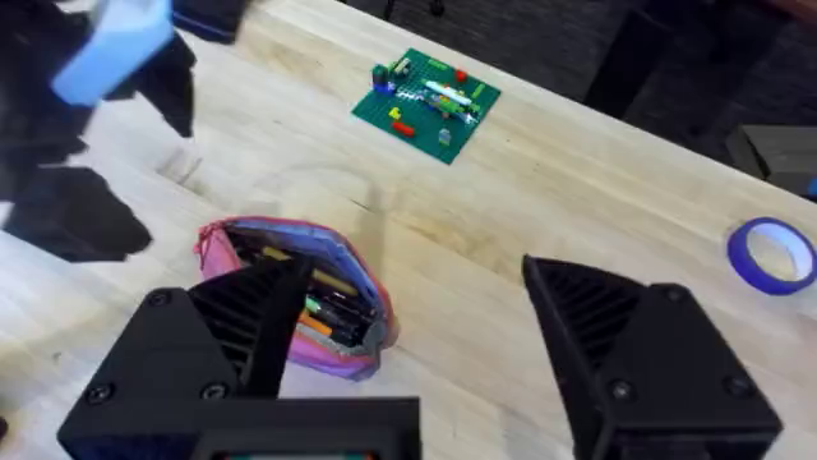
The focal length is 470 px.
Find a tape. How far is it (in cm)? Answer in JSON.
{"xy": [770, 253], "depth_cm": 59.1}
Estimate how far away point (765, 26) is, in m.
2.201
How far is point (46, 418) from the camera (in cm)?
45.5
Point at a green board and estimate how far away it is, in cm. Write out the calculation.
Position in the image: (428, 104)
Endpoints: (372, 74), (476, 128)
Apparent size = sqrt((476 - 372)^2 + (128 - 74)^2) = 117 px
True size ≈ 16.6 cm
Distance from the camera = focal length * true size / apparent size = 470 * 16.6 / 117 = 66.7 cm
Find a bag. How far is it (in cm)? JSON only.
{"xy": [342, 314], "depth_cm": 48.3}
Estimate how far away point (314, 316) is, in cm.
48.1
